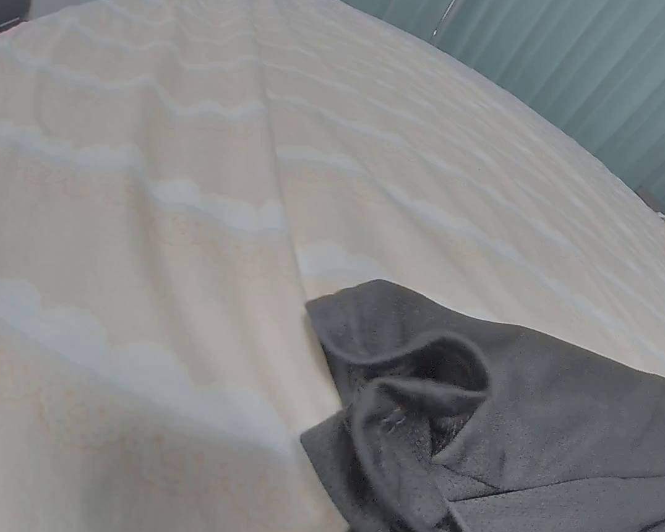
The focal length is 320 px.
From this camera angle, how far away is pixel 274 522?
0.062m

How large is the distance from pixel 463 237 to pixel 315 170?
9.2 centimetres

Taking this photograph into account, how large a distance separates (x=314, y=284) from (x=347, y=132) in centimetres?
14.3

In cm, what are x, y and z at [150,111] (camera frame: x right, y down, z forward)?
(-9.9, -8.5, 16.3)

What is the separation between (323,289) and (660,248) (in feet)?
2.853

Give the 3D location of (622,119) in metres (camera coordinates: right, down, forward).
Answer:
(1.250, -0.762, 1.064)

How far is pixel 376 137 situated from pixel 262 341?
0.185 metres

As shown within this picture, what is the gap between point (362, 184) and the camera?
0.177 m

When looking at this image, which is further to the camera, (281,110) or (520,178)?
(520,178)

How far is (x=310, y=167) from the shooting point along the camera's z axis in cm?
17.2

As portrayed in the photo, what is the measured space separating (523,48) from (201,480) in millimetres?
1603

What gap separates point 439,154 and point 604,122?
1.531 m

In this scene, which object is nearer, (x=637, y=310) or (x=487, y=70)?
(x=637, y=310)

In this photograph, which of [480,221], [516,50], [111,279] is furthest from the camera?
[516,50]

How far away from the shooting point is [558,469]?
102mm

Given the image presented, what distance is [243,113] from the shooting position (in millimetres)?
185

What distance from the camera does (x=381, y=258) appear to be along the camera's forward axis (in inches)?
5.55

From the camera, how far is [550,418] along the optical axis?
116mm

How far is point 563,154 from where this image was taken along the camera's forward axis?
57.6cm

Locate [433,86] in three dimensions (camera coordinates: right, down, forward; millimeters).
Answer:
(137, -272, 445)

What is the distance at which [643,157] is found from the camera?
1125 mm

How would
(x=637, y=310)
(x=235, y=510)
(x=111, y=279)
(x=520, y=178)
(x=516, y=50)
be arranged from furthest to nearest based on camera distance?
(x=516, y=50)
(x=520, y=178)
(x=637, y=310)
(x=111, y=279)
(x=235, y=510)

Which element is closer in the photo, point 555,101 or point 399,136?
point 399,136
